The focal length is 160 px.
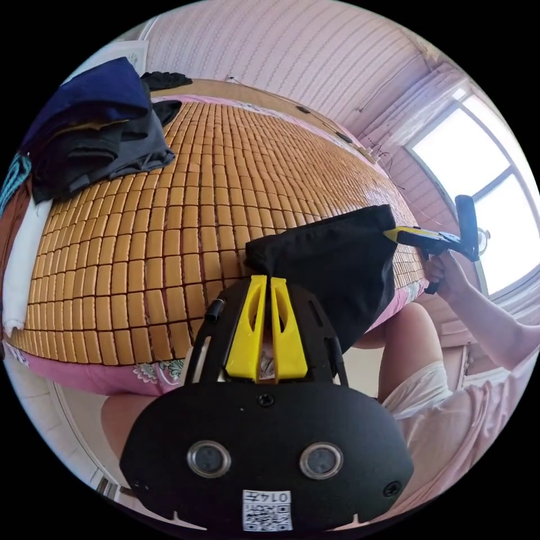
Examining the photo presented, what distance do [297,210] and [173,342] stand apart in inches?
12.84

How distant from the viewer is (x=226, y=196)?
0.852 feet

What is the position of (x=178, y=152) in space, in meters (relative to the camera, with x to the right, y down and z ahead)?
(-0.208, -0.272, 0.252)

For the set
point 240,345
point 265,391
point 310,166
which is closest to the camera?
point 265,391

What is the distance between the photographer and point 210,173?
0.263 meters

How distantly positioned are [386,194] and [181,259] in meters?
1.123

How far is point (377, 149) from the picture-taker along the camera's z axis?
1379mm

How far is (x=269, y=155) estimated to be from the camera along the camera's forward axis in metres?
0.371

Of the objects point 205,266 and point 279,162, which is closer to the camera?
point 205,266

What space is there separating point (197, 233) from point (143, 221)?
3.62 inches

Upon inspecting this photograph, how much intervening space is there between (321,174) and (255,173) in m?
0.282

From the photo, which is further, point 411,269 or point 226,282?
point 411,269

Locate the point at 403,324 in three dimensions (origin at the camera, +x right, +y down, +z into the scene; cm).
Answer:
(42.4, 16.0, 39.7)

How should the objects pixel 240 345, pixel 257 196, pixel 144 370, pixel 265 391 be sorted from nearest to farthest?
1. pixel 265 391
2. pixel 240 345
3. pixel 144 370
4. pixel 257 196

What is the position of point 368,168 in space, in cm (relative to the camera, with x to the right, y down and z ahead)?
(65.3, -72.8, 82.2)

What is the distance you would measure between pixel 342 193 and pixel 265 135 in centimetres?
33.4

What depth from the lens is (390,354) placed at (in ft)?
1.200

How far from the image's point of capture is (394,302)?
399 millimetres

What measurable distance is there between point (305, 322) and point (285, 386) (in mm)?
39

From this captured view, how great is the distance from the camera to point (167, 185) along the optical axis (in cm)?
21.9

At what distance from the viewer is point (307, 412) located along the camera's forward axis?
1.64 inches

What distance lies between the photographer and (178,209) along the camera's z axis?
215mm

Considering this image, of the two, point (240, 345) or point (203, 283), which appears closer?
point (240, 345)
